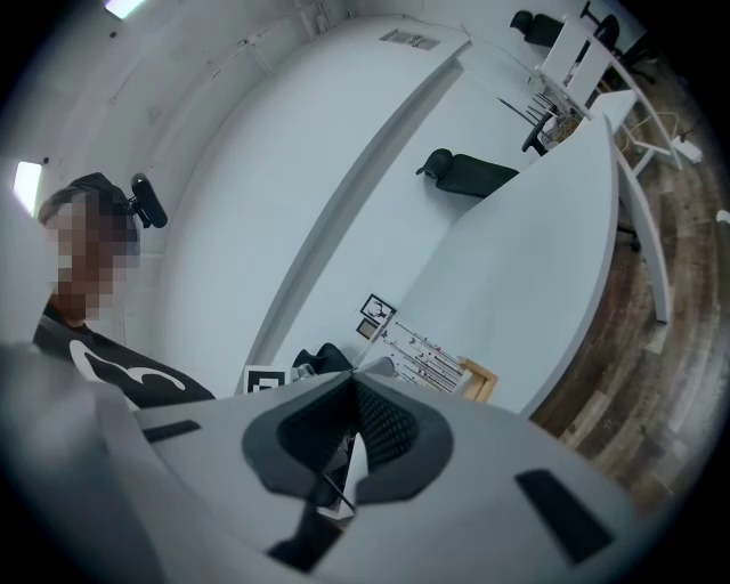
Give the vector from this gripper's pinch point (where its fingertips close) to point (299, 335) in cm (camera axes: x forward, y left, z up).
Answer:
(110.6, 44.4, -27.7)

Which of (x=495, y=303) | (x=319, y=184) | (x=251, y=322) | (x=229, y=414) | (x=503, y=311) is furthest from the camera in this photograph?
(x=251, y=322)

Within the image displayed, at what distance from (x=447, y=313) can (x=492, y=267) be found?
17.6 cm

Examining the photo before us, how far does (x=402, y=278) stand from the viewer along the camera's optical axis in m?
1.07

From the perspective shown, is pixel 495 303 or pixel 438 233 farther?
pixel 438 233

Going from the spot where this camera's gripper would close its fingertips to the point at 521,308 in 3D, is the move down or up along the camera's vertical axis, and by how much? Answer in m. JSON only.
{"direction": "up", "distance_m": 0.025}

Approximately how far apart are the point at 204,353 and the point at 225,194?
1.43 metres

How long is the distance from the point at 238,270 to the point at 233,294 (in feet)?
0.63

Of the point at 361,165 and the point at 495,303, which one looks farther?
the point at 361,165

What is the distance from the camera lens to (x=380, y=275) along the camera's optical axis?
1.09m

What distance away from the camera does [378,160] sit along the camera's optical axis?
38.92 inches

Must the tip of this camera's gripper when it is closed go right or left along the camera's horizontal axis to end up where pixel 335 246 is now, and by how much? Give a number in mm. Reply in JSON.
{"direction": "left", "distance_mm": 156}

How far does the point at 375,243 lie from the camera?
1073mm

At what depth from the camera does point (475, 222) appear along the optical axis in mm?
614

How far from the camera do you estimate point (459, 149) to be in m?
0.89

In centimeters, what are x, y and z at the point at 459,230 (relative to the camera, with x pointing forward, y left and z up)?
(77.5, -49.6, 30.4)

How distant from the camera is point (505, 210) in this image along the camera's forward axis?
407 mm

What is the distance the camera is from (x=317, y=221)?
98.6 cm

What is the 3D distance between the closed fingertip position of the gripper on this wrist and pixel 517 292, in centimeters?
32.0

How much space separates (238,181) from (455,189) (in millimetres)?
1457

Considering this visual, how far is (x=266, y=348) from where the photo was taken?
4.176 ft

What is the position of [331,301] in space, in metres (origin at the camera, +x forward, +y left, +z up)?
(1.154, 0.198, -0.071)

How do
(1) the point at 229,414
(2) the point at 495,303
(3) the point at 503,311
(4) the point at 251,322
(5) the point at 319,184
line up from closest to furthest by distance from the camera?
(1) the point at 229,414 < (3) the point at 503,311 < (2) the point at 495,303 < (5) the point at 319,184 < (4) the point at 251,322

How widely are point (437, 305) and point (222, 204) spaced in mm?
1598

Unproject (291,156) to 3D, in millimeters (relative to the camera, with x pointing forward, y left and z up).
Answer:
(940, 463, 901)

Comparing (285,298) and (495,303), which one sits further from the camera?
(285,298)

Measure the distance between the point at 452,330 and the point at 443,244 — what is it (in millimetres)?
691
